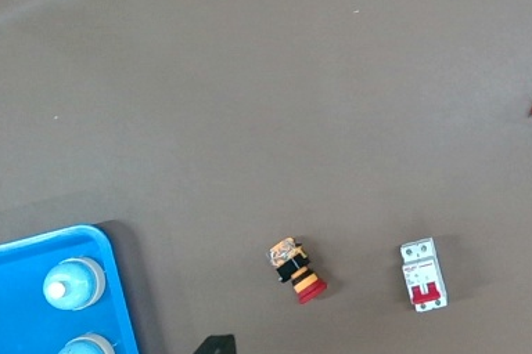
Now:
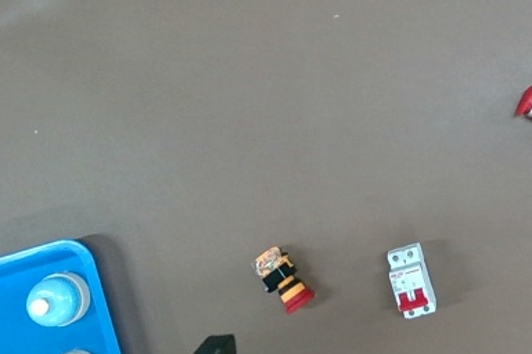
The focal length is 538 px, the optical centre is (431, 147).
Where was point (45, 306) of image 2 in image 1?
[61, 289]
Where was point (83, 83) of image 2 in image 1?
[104, 71]
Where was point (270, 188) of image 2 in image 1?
[286, 180]
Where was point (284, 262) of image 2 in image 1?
[298, 252]
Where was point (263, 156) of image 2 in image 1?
[280, 148]
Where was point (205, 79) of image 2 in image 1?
[225, 70]
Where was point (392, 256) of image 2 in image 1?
[406, 250]
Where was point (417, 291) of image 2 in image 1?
[430, 284]
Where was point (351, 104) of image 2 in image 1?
[368, 99]
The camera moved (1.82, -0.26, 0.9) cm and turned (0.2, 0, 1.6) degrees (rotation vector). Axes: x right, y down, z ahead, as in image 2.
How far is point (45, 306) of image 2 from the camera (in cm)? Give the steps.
Match in image 1: (61, 289)
Lens distortion: too large to triangulate
Depth by eye ≈ 61.8 cm
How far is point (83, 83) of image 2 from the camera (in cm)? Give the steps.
Match in image 1: (104, 71)
Lens distortion: small
Without the rotation = (104, 71) rotated by (-0.2, 0, -1.6) degrees = (102, 82)
Parallax in x = 102 − 83 = 19 px
Pixels from centre = 102 − 431 = -329 px
Depth = (focal length × move right − pixels from centre × move ahead) / parallax = (538 × 1.82 − (-329) × 0.9) / 19 = (979.16 − (-296.1)) / 19 = 1275.26 / 19 = 67.1 cm
